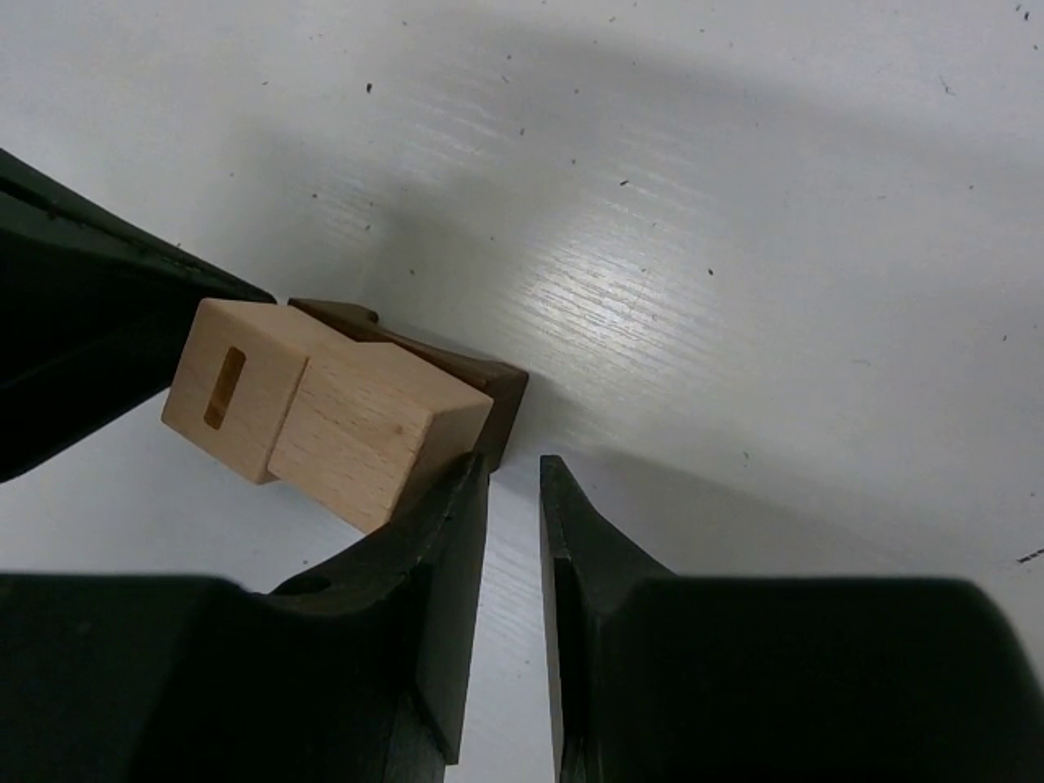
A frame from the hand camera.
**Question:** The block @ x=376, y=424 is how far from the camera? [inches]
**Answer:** It's 4.8in away.

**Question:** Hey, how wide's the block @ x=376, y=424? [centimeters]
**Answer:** I'd estimate 3.3cm.

